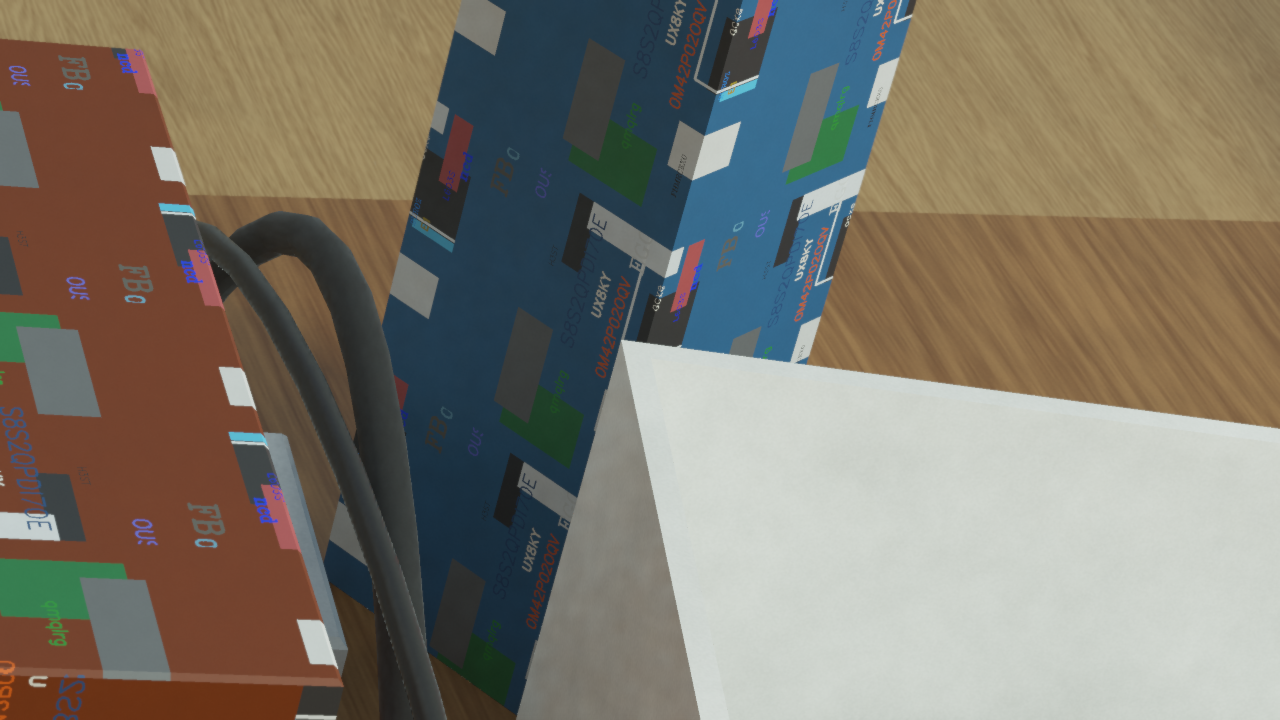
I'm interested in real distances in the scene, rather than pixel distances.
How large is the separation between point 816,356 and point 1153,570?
221 mm

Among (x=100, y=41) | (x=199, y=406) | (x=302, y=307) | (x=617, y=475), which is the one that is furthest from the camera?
(x=100, y=41)

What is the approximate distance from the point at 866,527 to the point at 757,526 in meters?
0.025

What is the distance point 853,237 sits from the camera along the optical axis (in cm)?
135.9

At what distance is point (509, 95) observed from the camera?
107.3cm

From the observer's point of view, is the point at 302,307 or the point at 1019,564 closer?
the point at 1019,564

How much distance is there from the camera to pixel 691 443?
1.060 metres

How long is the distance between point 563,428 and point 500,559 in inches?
1.68

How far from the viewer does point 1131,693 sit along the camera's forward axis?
3.658 feet

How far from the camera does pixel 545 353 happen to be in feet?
3.572

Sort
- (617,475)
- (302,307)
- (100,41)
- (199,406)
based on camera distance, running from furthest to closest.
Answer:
(100,41), (302,307), (617,475), (199,406)

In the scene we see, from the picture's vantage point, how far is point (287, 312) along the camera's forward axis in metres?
0.917

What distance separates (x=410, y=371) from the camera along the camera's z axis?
44.01 inches

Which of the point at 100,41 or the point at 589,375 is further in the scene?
the point at 100,41

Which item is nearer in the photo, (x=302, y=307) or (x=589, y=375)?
(x=589, y=375)

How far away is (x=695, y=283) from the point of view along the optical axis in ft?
3.516

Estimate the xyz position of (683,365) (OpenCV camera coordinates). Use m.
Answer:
(0.010, 0.001, 1.049)

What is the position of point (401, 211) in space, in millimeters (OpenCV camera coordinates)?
(-66, -41, 1312)

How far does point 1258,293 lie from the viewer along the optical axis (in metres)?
1.388

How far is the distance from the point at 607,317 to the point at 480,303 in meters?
0.038

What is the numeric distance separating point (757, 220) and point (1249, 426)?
121 millimetres

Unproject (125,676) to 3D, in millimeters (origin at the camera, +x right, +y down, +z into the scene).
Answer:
(-69, 42, 638)

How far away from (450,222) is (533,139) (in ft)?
0.117
